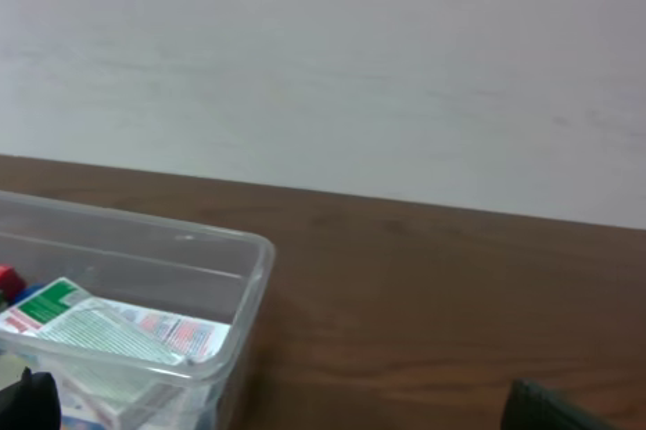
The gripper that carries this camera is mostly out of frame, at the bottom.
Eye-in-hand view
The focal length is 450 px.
end effector tip to the container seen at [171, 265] distance: 0.232 metres
